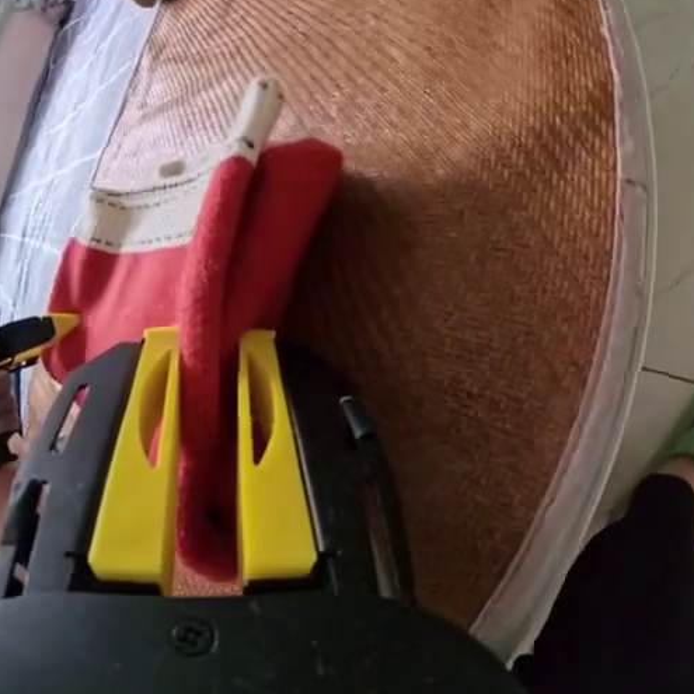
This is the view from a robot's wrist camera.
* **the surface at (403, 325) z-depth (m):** 0.165
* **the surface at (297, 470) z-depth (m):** 0.077
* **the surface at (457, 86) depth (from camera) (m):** 0.166
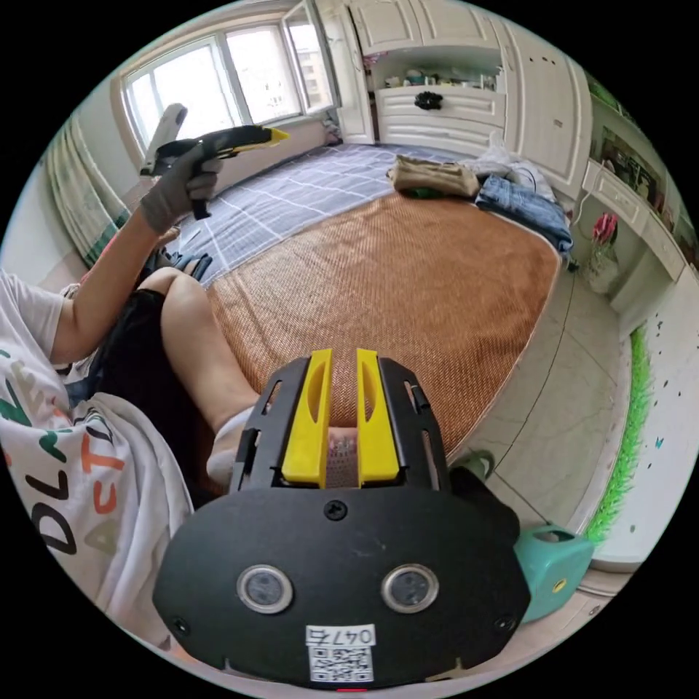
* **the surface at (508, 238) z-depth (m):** 0.408
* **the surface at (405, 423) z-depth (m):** 0.076
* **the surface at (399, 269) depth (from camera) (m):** 0.385
